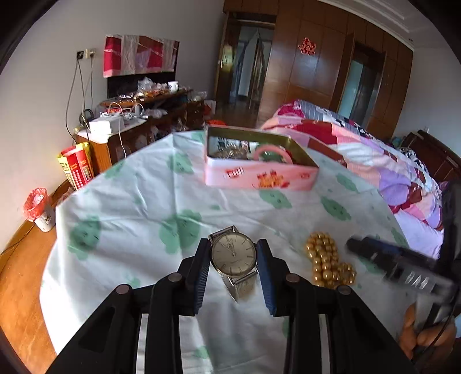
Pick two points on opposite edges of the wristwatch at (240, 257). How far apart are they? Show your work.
Actual span: about 3.0 cm
Endpoints: (217, 272), (255, 248)
Span in pixels = sqrt((255 - 217)^2 + (272 - 248)^2) = 45 px
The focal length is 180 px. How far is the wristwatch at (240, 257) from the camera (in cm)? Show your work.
Depth = focal length * actual span / span in pixels = 180 * 3.0 / 45 = 12.0 cm
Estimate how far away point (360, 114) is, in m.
2.452
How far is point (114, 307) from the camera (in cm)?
5.3
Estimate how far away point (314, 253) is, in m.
0.189
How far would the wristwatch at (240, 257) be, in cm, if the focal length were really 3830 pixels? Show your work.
Depth = focal length * actual span / span in pixels = 3830 * 3.0 / 45 = 255.3 cm
